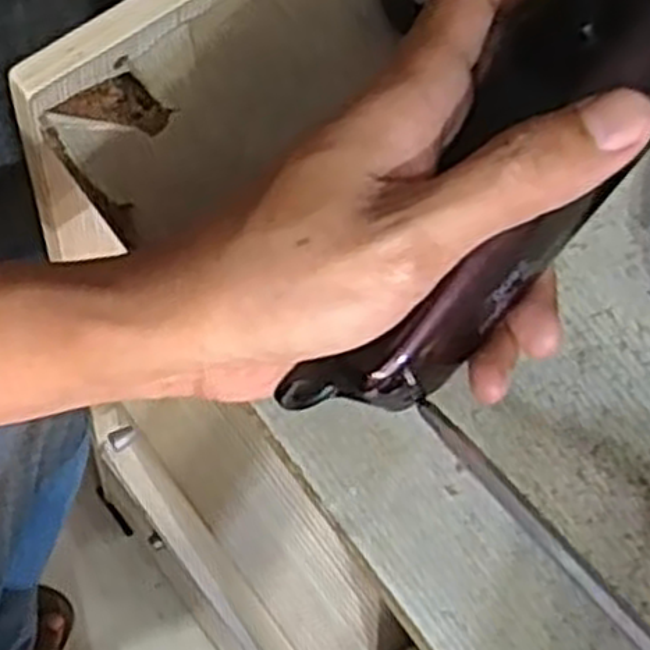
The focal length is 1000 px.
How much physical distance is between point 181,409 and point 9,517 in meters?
0.156

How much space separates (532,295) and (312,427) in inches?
3.02

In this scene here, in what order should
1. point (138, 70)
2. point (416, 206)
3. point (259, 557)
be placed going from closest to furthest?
point (416, 206)
point (138, 70)
point (259, 557)

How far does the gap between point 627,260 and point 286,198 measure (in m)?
0.141

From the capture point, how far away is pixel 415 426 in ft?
1.076

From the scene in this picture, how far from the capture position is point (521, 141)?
0.266 meters

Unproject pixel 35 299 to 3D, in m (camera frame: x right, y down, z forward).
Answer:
(-0.084, -0.007, 0.283)

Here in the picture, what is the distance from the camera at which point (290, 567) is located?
57.8 centimetres

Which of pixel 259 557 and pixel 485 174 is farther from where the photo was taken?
pixel 259 557

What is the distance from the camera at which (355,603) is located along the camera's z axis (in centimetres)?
57.5

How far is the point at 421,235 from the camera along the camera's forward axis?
261 mm

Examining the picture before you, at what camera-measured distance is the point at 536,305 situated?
0.304 m

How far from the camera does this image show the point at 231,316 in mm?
266

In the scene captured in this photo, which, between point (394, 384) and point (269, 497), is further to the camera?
point (269, 497)

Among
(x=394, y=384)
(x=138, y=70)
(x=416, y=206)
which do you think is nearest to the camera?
(x=416, y=206)

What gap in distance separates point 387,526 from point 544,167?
119mm

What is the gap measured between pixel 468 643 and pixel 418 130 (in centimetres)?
15.2

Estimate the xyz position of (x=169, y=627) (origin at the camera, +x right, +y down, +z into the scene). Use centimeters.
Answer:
(-18.4, 35.8, 115.1)

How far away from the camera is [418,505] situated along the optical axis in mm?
320

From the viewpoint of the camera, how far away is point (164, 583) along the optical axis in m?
1.173

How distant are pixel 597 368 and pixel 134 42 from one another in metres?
0.190

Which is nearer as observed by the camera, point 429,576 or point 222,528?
point 429,576

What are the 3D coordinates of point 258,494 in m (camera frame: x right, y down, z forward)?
(-0.040, 0.100, 0.587)
